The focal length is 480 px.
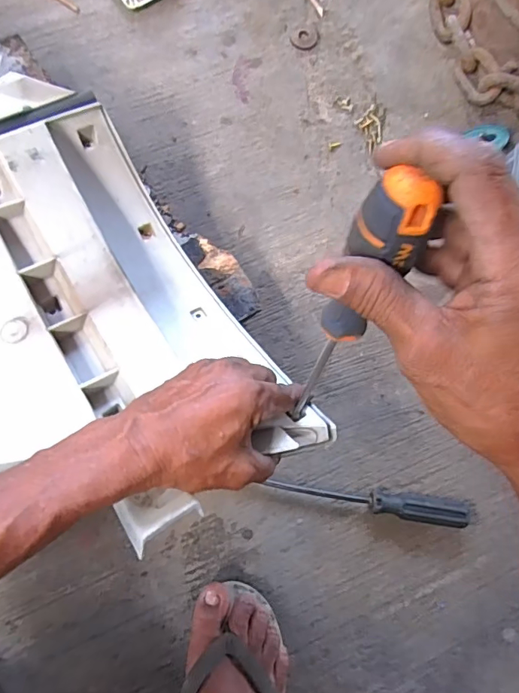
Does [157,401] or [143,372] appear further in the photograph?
[143,372]

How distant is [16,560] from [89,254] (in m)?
0.257

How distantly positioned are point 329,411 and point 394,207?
0.372m

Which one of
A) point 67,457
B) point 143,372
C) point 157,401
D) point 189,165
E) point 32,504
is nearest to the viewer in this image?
point 32,504

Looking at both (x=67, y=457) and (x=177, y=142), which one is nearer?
(x=67, y=457)

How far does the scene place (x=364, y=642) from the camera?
0.507 metres

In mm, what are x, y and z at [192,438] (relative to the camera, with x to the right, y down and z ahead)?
(-43, 58, 304)

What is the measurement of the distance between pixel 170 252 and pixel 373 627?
0.444 meters

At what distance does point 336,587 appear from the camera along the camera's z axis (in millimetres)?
514

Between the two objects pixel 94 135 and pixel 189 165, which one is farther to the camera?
pixel 189 165

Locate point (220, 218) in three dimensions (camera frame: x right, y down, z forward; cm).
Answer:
(-4.5, -15.0, 56.0)

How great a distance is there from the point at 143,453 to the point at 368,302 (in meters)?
0.168

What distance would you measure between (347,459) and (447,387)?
35.9 centimetres

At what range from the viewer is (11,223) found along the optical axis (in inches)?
16.66

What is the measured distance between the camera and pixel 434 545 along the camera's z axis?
530 millimetres

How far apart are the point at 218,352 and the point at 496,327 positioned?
279 millimetres

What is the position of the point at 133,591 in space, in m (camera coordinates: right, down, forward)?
(-0.131, 0.254, 0.497)

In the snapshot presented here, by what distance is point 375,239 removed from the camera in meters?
0.210

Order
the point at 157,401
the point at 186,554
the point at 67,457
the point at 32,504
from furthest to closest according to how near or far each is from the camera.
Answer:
1. the point at 186,554
2. the point at 157,401
3. the point at 67,457
4. the point at 32,504

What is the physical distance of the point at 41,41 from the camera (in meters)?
0.565

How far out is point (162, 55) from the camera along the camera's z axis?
580 mm

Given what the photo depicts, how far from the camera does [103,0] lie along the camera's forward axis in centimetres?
57.9

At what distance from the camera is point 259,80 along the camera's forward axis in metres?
0.587
